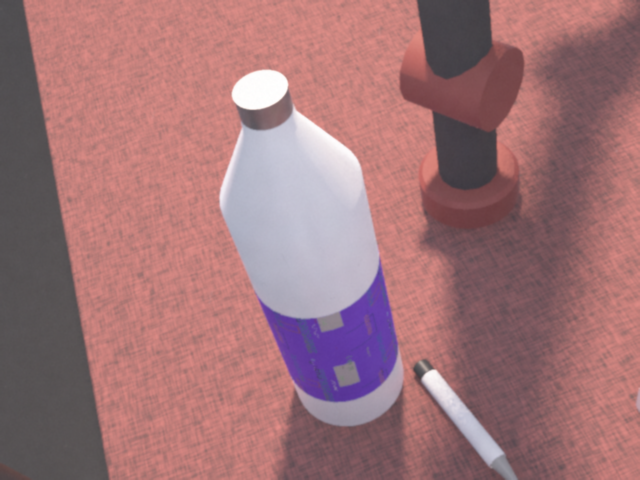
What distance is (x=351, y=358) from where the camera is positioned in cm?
59.0

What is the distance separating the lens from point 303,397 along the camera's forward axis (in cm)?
65.9

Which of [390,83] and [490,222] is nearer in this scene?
[490,222]

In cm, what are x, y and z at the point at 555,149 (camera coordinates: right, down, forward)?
(22.2, -8.5, 80.2)

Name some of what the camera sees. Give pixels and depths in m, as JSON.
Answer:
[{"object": "bottle", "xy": [311, 255], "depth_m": 0.496}]

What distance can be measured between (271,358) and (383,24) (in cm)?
43.9

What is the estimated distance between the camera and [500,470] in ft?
2.000

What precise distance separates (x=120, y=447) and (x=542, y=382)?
1.116ft

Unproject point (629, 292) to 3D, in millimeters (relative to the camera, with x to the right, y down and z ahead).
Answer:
(252, 43, 693)

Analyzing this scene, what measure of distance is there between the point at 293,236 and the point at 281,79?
8.9 cm

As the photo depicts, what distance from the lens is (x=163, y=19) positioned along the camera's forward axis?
1049mm

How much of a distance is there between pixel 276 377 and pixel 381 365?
118 mm

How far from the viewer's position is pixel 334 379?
60.7 cm

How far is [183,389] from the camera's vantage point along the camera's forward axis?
71.3cm

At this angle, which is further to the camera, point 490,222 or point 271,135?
point 490,222

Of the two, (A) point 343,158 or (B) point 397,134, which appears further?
(B) point 397,134

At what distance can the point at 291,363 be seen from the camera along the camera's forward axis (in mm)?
614

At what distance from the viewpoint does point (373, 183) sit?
0.817m
